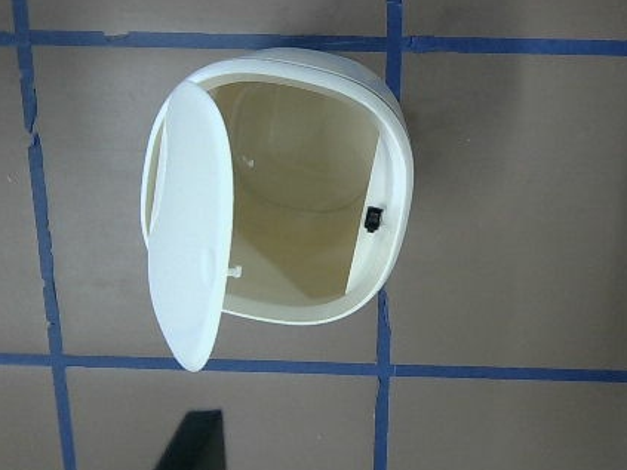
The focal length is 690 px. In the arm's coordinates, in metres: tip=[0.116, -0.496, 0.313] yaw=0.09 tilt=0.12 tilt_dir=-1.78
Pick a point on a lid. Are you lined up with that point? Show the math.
Lid: pixel (191, 217)
Going straight down, the gripper lands at: (412, 163)
Error right in the picture ≈ -0.093 m
Error up in the picture ≈ 0.016 m, after correcting for the viewing angle (in raw pixels, the point is below the landing spot)
Picture right, in the arm's axes = (cos(yaw), sin(yaw)) = (cos(0.09), sin(0.09)) = (0.996, 0.090)
Picture up, in the arm's axes = (-sin(yaw), cos(yaw)) = (-0.090, 0.996)
Move = error right · picture right + error up · picture up = -0.093 · (0.996, 0.090) + 0.016 · (-0.090, 0.996) = (-0.094, 0.008) m
New position = tip + move = (0.116, -0.496) + (-0.094, 0.008) = (0.022, -0.488) m
Distance to move = √((-0.094)² + 0.008²) = 0.094 m
Lined up (within 0.02 m)? 0.094 ≥ 0.02, so no
